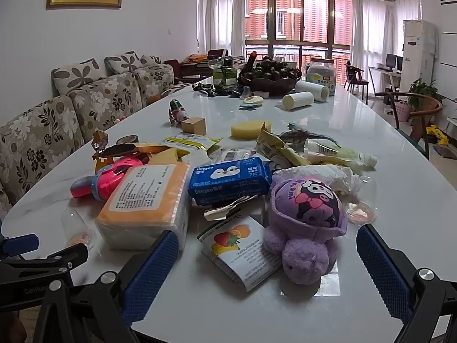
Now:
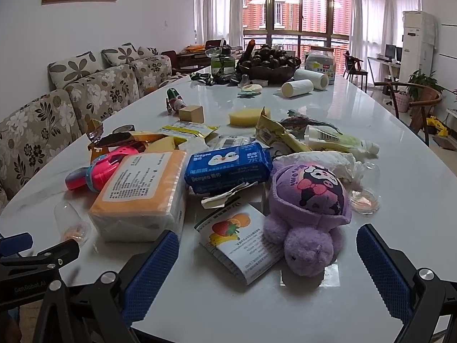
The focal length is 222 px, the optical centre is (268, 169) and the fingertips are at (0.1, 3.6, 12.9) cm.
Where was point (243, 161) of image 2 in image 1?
[243, 175]
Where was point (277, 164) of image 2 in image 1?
[277, 178]
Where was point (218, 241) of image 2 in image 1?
[220, 251]
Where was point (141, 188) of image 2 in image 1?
[146, 199]
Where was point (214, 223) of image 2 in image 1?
[216, 234]
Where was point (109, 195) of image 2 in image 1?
[115, 205]
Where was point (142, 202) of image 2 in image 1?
[148, 212]
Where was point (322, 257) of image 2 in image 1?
[318, 267]
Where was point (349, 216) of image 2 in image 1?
[345, 228]
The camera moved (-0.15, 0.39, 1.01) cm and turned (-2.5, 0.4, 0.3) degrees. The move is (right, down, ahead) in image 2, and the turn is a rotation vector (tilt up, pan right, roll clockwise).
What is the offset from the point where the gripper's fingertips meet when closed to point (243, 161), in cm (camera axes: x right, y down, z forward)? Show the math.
Same point in image 1: (243, 175)
Lens distortion: small
With the camera's turn undone = (243, 175) rotated by (2.5, -0.4, -0.3) degrees = (241, 165)
Shift in y = 165 − 161 = 4 px, too small to triangulate
Depth ≈ 20.9 cm
Right of the camera = (x − centre x) × depth ÷ focal length = (243 − 268) × 20.9 ÷ 222 = -2.4 cm
Down from the camera = (y − centre y) × depth ÷ focal length = (161 − 169) × 20.9 ÷ 222 = -0.8 cm
From the fingertips = (right, down, depth) − fingertips = (-2.4, -0.8, 20.9) − (0.1, 3.6, 12.9) = (-2.5, -4.4, 8.0) cm
Between the fingers? no
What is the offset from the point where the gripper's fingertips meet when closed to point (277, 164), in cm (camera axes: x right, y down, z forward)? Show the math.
Same point in image 1: (277, 178)
Lens distortion: small
With the camera's turn undone = (277, 178) rotated by (2.5, -0.4, -0.3) degrees = (275, 168)
Shift in y = 168 − 164 = 4 px, too small to triangulate
Depth ≈ 21.8 cm
Right of the camera = (x − centre x) × depth ÷ focal length = (277 − 268) × 21.8 ÷ 222 = 0.9 cm
Down from the camera = (y − centre y) × depth ÷ focal length = (164 − 169) × 21.8 ÷ 222 = -0.5 cm
From the fingertips = (right, down, depth) − fingertips = (0.9, -0.5, 21.8) − (0.1, 3.6, 12.9) = (0.8, -4.1, 8.9) cm
Between the fingers? no
